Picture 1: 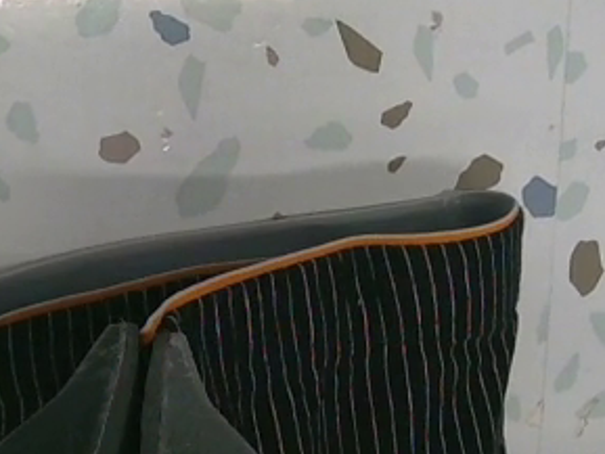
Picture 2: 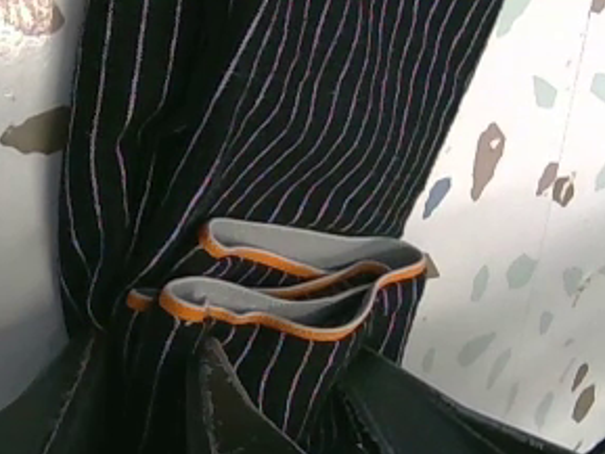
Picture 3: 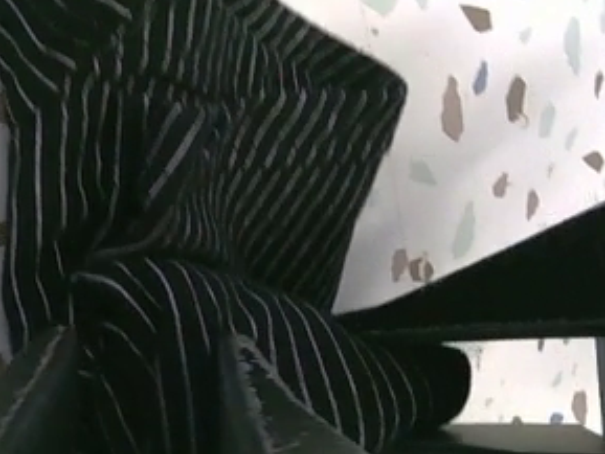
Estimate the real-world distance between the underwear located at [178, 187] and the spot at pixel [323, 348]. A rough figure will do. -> around 2 in
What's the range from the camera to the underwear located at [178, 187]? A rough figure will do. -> around 6 in
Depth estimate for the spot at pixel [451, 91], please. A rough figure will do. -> around 11 in
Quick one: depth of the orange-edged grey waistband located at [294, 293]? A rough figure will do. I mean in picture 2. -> around 6 in
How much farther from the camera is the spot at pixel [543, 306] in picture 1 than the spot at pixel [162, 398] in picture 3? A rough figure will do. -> 5 in
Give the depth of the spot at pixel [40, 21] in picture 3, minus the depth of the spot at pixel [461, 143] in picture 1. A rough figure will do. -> -4 in
